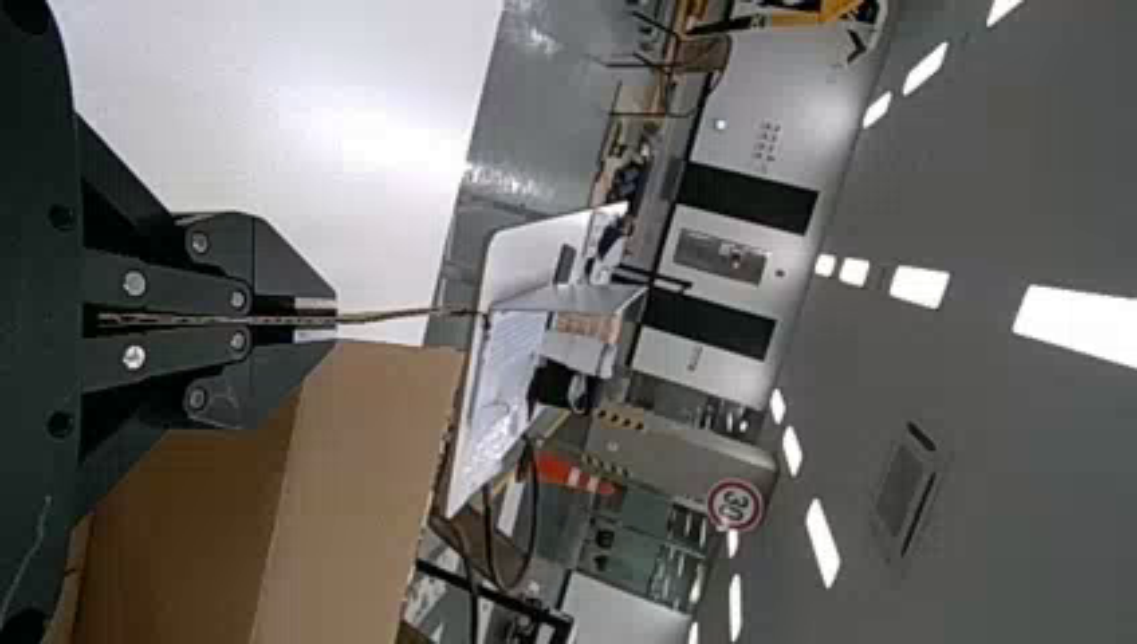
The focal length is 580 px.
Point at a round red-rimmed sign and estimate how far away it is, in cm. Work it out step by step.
Position in the image: (736, 503)
Edges: (709, 504), (762, 504)
Size in the image = 762 − 709 = 53 px
True size ≈ 43.3 cm
Depth = focal length × true size / size in the image = 580 × 43.3 / 53 = 473.8 cm
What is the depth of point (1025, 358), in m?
2.993
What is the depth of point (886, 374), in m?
4.991
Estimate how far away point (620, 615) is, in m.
10.983
